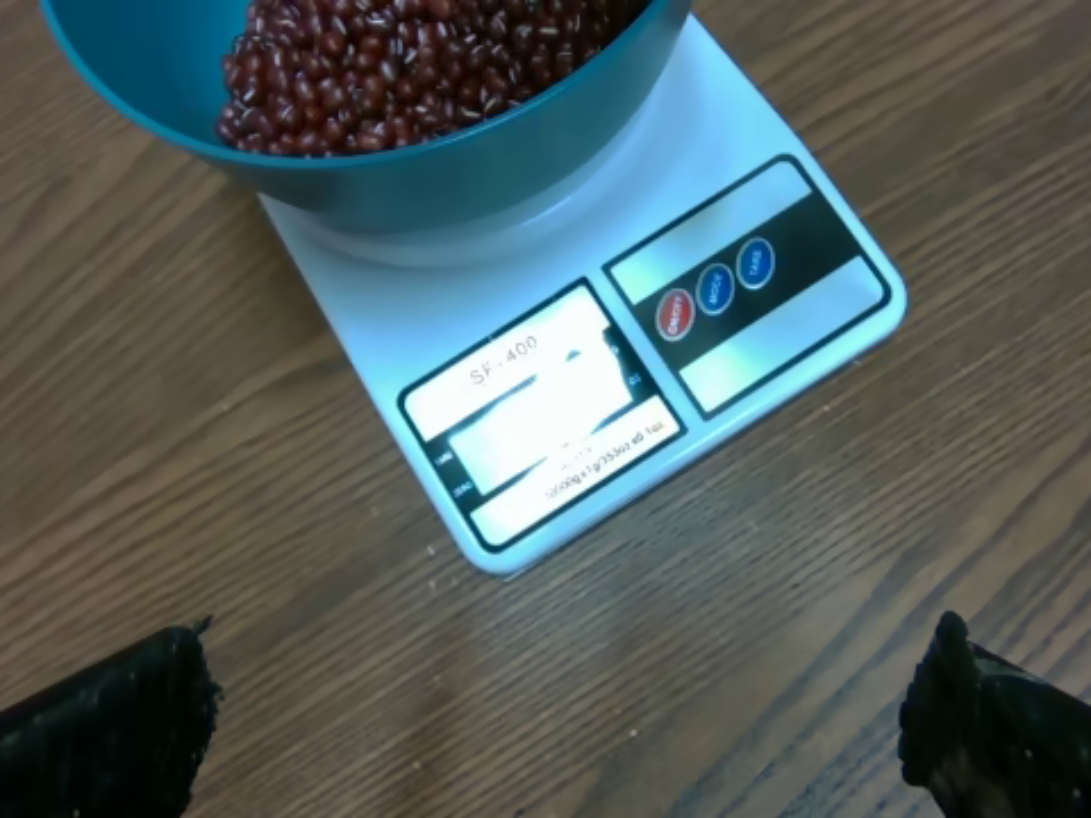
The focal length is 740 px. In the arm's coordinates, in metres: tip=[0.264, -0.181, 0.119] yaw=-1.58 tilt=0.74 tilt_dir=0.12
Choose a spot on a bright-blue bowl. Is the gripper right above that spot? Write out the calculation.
Bright-blue bowl: pixel (144, 46)
Spot straight below the gripper: (619, 645)
Gap right in the image ≈ -0.117 m
Gap up in the image ≈ 0.148 m
Image right, in the arm's axes = (cos(yaw), sin(yaw)) = (cos(-1.58), sin(-1.58)) = (-0.009, -1.000)
Image up, in the arm's axes = (-sin(yaw), cos(yaw)) = (1.000, -0.009)
Move = gap right * image right + gap up * image up = -0.117 * (-0.009, -1.000) + 0.148 * (1.000, -0.009) = (0.149, 0.116) m
Target = tip + move = (0.264, -0.181) + (0.149, 0.116) = (0.413, -0.065) m
Length of the move = sqrt(0.149^2 + 0.116^2) = 0.189 m
Lined up (within 0.02 m)? 0.189 >= 0.02, so no
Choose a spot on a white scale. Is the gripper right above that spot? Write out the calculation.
White scale: pixel (578, 337)
Spot straight below the gripper: (619, 645)
Gap right in the image ≈ -0.010 m
Gap up in the image ≈ 0.088 m
Image right, in the arm's axes = (cos(yaw), sin(yaw)) = (cos(-1.58), sin(-1.58)) = (-0.009, -1.000)
Image up, in the arm's axes = (-sin(yaw), cos(yaw)) = (1.000, -0.009)
Move = gap right * image right + gap up * image up = -0.010 * (-0.009, -1.000) + 0.088 * (1.000, -0.009) = (0.088, 0.009) m
Target = tip + move = (0.264, -0.181) + (0.088, 0.009) = (0.352, -0.172) m
Length of the move = sqrt(0.088^2 + 0.009^2) = 0.088 m
Lined up (within 0.02 m)? 0.088 >= 0.02, so no
